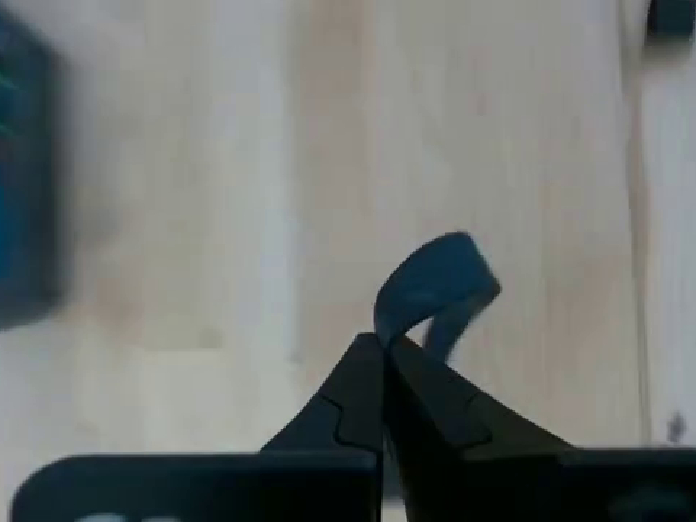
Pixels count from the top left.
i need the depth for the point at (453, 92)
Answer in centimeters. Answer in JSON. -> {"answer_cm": 26.3}
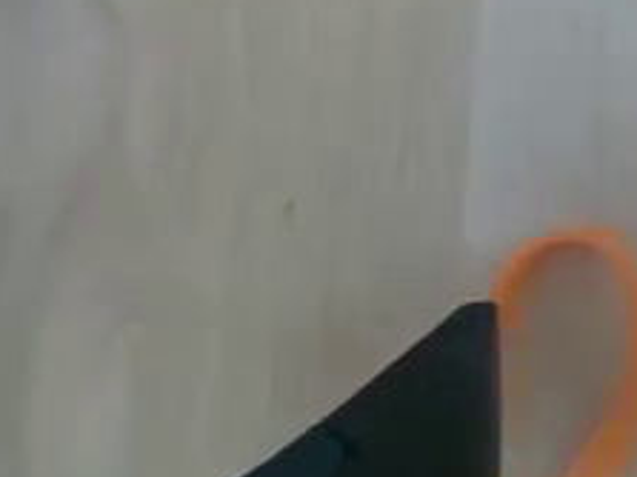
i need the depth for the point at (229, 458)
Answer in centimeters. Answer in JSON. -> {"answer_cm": 13.9}
